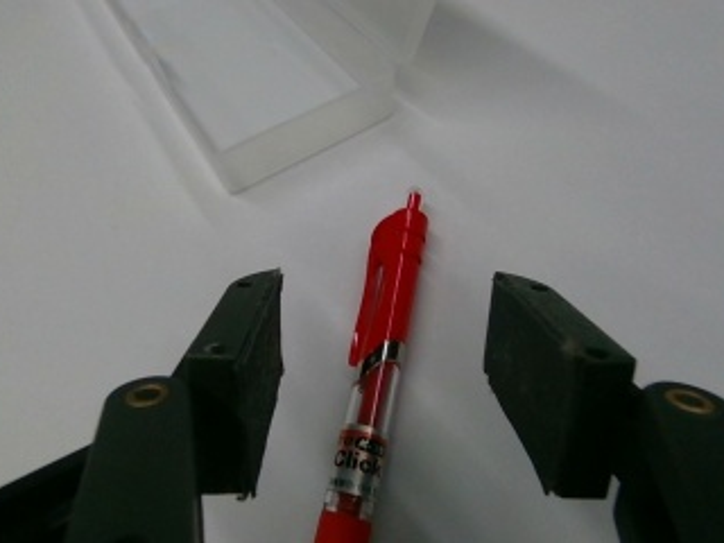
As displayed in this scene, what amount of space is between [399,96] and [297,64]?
0.048m

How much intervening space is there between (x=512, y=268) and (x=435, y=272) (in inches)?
0.92

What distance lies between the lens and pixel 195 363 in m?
0.069

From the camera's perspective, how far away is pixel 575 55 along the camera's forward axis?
20.2cm

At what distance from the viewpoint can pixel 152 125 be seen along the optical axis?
0.628 feet

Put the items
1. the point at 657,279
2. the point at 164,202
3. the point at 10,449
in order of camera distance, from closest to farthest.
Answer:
the point at 10,449
the point at 657,279
the point at 164,202

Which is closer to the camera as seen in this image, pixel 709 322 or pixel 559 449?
pixel 559 449

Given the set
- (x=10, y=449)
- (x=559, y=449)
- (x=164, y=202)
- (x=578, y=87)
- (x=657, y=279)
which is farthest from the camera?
(x=578, y=87)

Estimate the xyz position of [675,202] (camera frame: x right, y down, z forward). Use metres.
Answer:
(0.101, -0.022, 0.163)

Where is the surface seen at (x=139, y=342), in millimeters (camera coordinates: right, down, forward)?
(-67, 21, 144)

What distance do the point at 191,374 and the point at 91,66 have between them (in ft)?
0.670

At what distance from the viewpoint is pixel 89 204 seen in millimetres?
172

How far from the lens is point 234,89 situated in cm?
20.0

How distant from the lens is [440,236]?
15.9cm

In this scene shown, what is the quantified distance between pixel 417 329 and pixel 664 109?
127mm

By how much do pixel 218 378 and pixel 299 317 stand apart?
0.077 metres

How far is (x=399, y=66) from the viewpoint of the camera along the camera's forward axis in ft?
0.666

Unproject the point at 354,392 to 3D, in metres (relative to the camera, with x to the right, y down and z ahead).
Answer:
(-0.002, 0.031, 0.128)

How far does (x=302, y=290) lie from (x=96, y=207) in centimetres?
8.5

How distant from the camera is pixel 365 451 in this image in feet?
0.385

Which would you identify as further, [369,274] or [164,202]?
[164,202]

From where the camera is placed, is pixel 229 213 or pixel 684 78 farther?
pixel 684 78

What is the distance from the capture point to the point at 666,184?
0.166 metres
